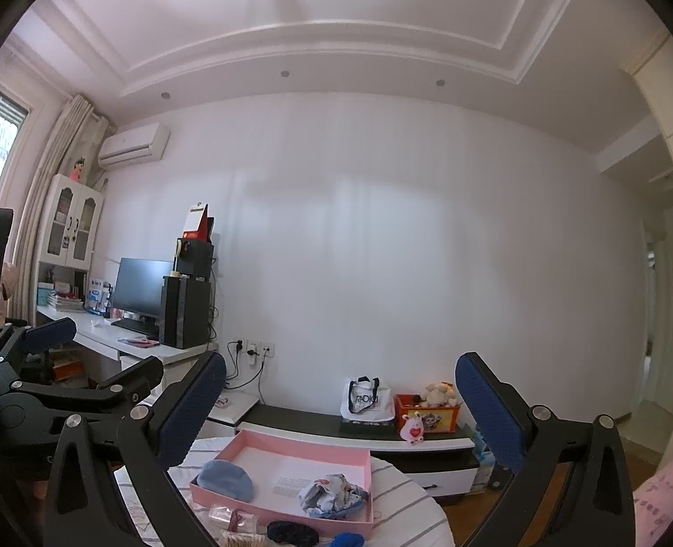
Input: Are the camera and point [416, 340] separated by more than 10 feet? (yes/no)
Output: No
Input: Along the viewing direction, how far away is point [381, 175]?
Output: Approximately 5.8 feet
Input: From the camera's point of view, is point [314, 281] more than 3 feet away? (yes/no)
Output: Yes
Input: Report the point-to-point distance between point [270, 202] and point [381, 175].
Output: Approximately 2.6 feet
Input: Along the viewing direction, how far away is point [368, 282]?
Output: Approximately 5.5 feet
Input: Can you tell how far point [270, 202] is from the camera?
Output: Approximately 5.9 feet
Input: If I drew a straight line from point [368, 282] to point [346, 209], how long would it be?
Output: Approximately 1.6 feet
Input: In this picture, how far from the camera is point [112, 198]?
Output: Approximately 6.6 feet
